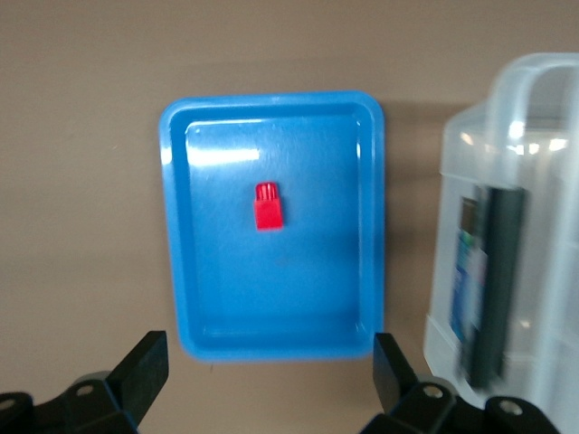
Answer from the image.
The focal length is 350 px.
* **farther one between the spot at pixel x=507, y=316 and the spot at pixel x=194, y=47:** the spot at pixel x=194, y=47
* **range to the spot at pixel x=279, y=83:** 42.7 cm
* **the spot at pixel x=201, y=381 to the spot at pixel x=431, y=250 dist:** 36.5 cm
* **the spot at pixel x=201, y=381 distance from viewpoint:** 49.5 cm
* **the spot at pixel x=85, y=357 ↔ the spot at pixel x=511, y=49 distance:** 68.7 cm
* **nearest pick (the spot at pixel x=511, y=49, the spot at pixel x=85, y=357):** the spot at pixel x=511, y=49
